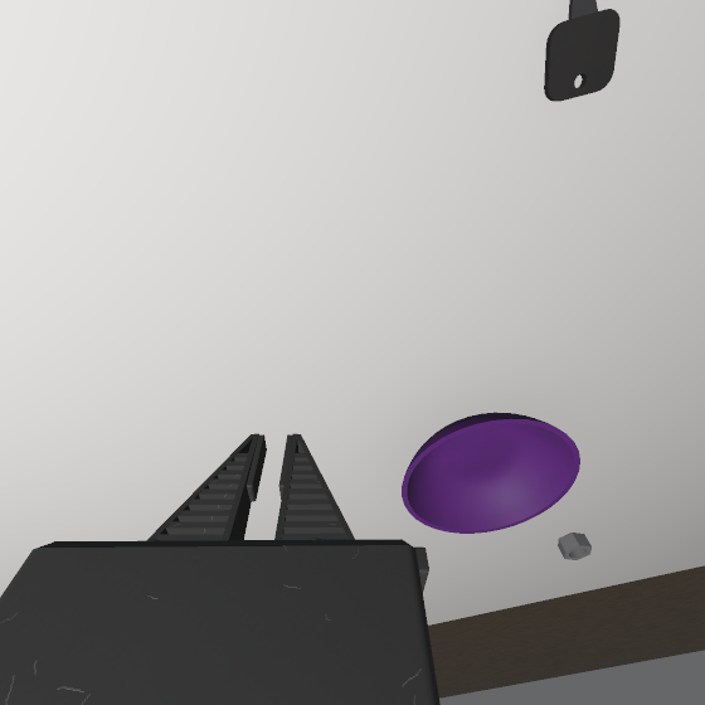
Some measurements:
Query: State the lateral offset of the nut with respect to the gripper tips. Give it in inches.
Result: My estimate is 7.5 in to the right.
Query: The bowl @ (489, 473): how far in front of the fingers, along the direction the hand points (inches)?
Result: Roughly 2.2 in ahead of the tips.
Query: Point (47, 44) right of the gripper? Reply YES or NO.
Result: NO
